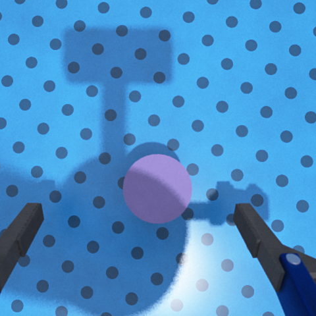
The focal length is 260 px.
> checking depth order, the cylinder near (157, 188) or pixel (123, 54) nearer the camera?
cylinder near (157, 188)
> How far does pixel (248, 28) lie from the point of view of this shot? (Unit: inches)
6.6
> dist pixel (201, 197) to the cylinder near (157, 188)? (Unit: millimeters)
37
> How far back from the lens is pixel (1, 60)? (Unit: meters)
0.157
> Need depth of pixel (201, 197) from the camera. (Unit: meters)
0.160
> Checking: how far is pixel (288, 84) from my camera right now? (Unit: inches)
6.6
